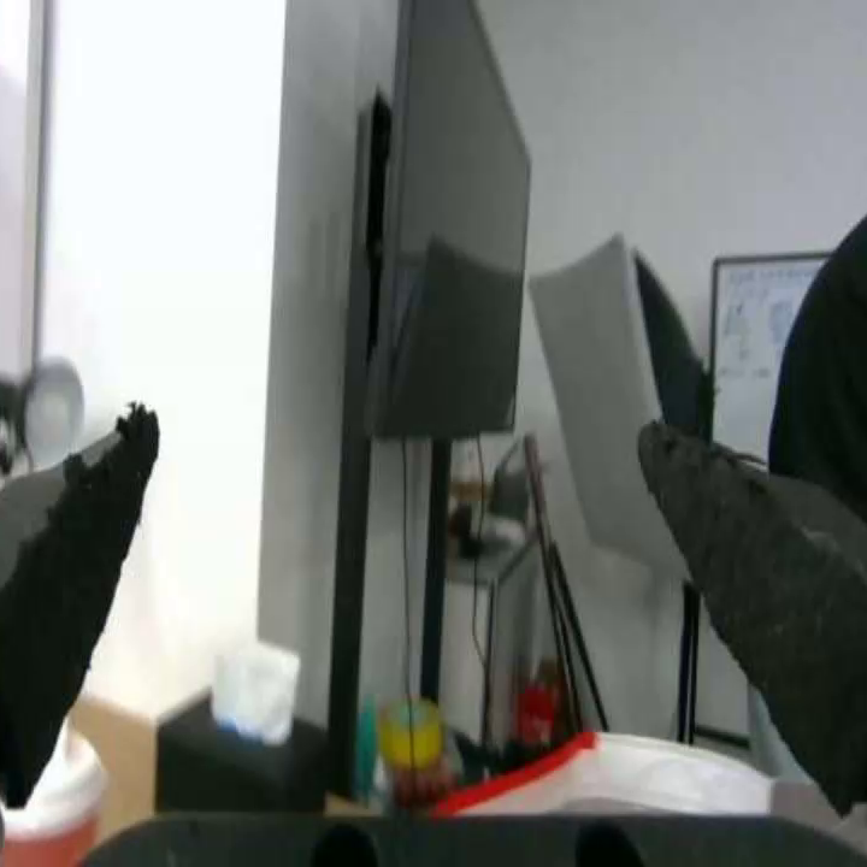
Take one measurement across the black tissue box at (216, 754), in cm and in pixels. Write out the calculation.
Actual size ≈ 22.0 cm
Endpoints: (157, 753), (324, 756)
Size in the image = √((324 − 157)² + (756 − 753)²) = 167 px
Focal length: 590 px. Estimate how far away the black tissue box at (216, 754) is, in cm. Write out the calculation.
Distance from the camera = focal length × actual size / size in the image = 590 × 22.0 / 167 = 77.7 cm
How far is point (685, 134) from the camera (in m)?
2.62
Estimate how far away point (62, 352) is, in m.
1.10
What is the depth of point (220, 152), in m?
0.94
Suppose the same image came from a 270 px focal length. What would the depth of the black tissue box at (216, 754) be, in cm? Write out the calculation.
Distance from the camera = focal length × actual size / size in the image = 270 × 22.0 / 167 = 35.6 cm
